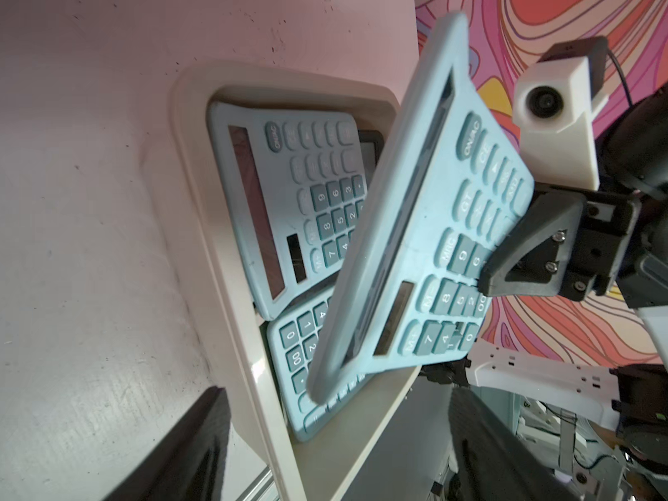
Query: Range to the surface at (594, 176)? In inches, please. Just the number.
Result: 6.9
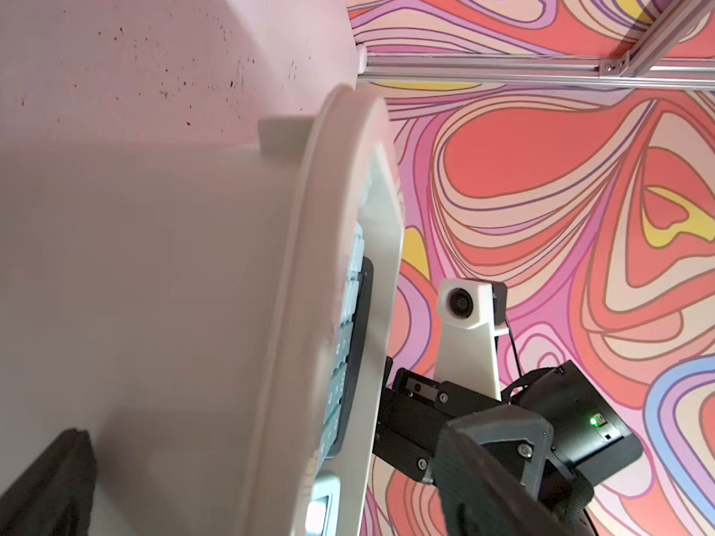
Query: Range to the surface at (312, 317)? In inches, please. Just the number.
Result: 3.3
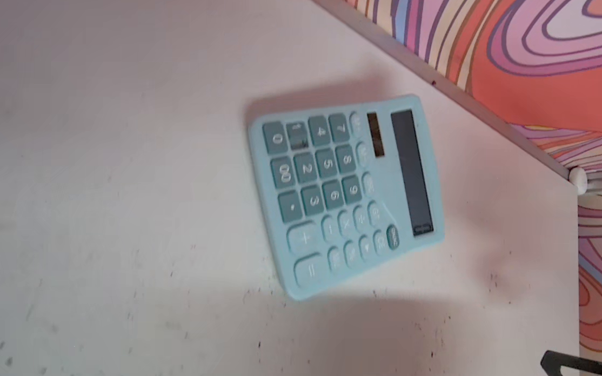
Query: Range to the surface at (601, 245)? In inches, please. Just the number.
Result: 24.2
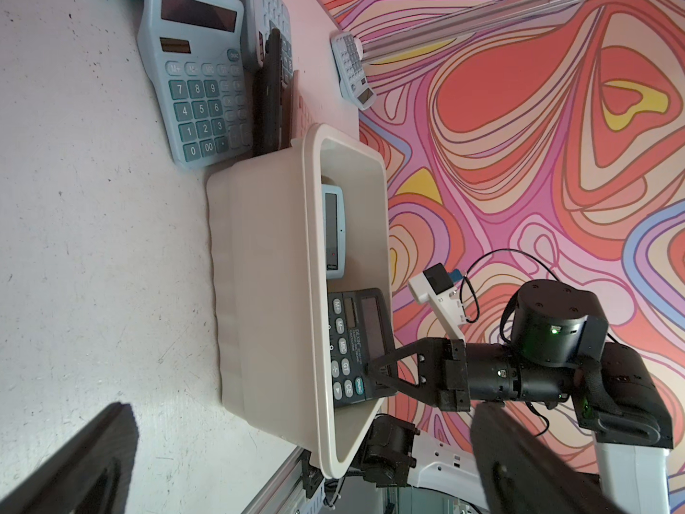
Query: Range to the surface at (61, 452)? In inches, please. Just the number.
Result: 2.5
